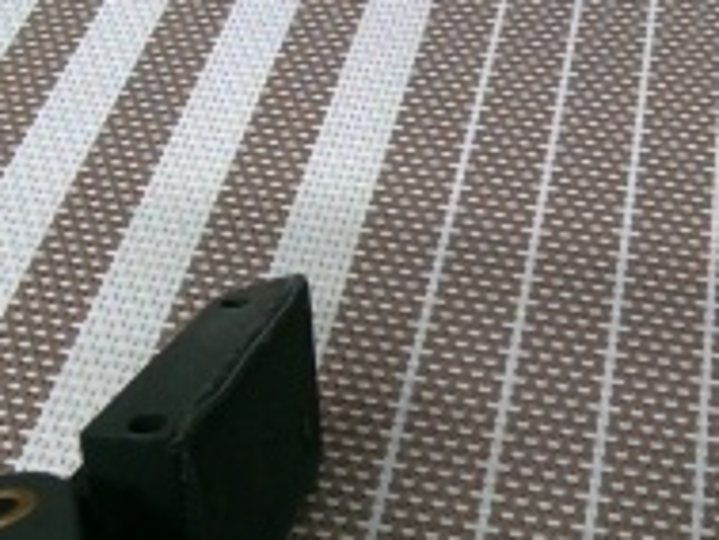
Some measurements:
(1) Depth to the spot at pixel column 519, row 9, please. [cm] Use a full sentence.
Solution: In this image, the depth of the spot at pixel column 519, row 9 is roughly 14.2 cm.
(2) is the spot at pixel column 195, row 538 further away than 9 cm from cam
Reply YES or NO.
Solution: NO.
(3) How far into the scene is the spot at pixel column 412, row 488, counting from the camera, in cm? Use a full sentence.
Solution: From the viewpoint of this photo, the spot at pixel column 412, row 488 is 10.1 cm away.
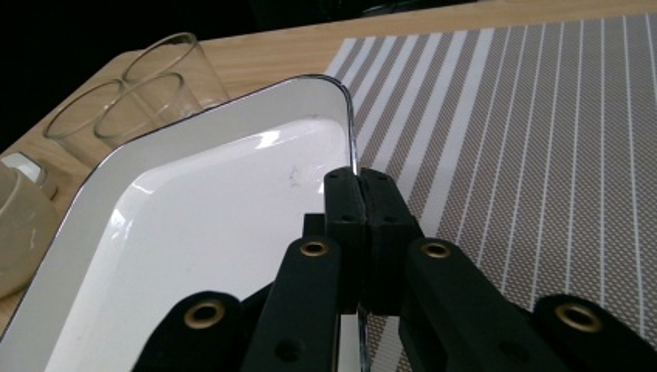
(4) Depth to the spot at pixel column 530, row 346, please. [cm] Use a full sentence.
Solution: In this image, the depth of the spot at pixel column 530, row 346 is roughly 4.7 cm.
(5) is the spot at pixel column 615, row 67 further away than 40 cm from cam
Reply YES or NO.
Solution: NO.
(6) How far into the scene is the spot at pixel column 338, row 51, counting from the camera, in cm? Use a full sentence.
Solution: From the viewpoint of this photo, the spot at pixel column 338, row 51 is 36.2 cm away.
